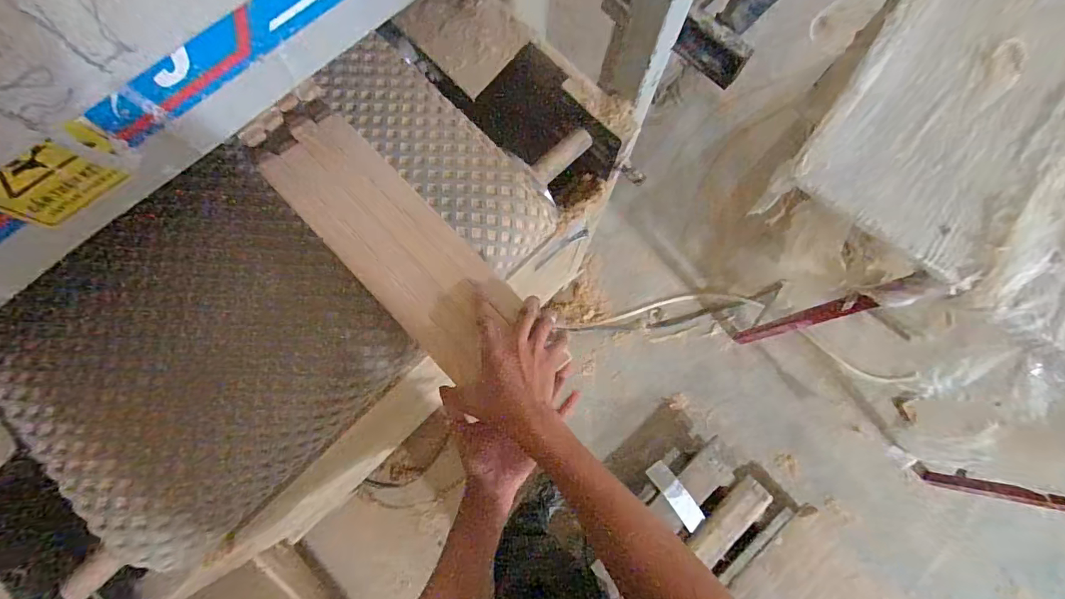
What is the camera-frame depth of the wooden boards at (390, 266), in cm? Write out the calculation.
Edges: (267, 149), (478, 371)
Real size parallel to the image plane: about 36.2 cm
Apparent size = sqrt((478 - 267)^2 + (371 - 149)^2) = 306 px
Focal length: about 450 px
Distance from the camera = focal length * real size / apparent size = 450 * 36.2 / 306 = 53.2 cm
